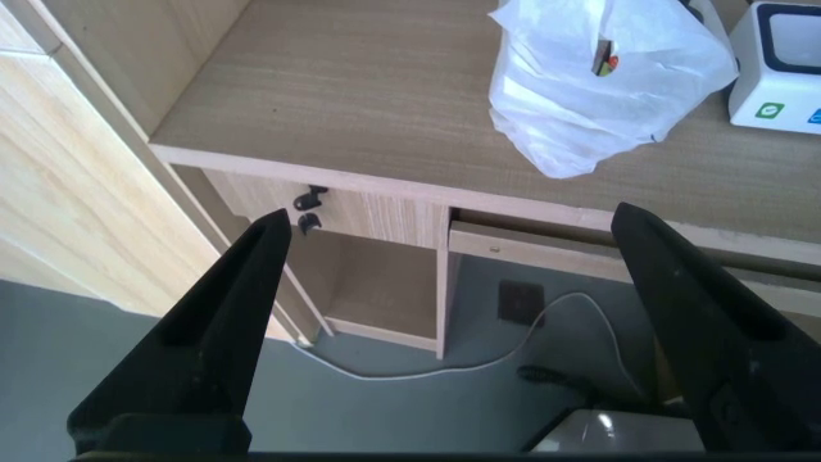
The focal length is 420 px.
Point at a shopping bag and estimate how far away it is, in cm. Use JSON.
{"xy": [603, 90], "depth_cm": 29.3}
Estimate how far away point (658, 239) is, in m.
0.104
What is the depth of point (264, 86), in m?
0.432
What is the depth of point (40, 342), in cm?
102.9
